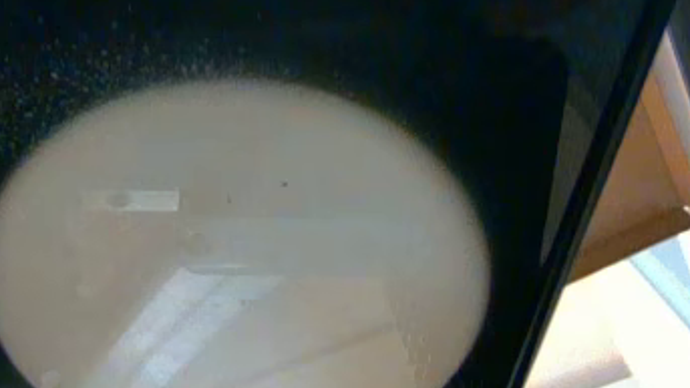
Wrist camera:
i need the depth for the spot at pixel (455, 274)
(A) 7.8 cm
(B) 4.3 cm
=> (A)
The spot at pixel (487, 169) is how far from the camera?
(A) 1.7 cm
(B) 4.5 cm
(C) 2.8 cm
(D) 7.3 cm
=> (D)
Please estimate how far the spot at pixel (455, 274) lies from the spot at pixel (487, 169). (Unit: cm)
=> 1.3 cm
